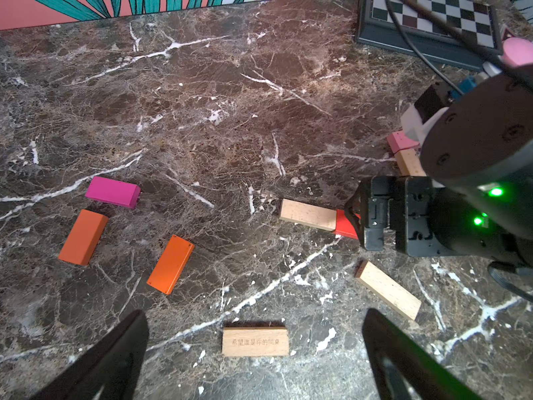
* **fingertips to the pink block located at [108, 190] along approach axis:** 20.5 centimetres
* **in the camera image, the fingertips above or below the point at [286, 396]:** above
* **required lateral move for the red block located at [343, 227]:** right
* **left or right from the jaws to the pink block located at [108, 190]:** left
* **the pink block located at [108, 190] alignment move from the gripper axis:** 19.0 centimetres to the left; 4.2 centimetres down
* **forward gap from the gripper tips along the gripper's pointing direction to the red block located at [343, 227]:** 18.5 centimetres
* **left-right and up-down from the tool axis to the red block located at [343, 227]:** 12.2 centimetres to the right; 8.3 centimetres down
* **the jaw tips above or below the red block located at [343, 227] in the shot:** below
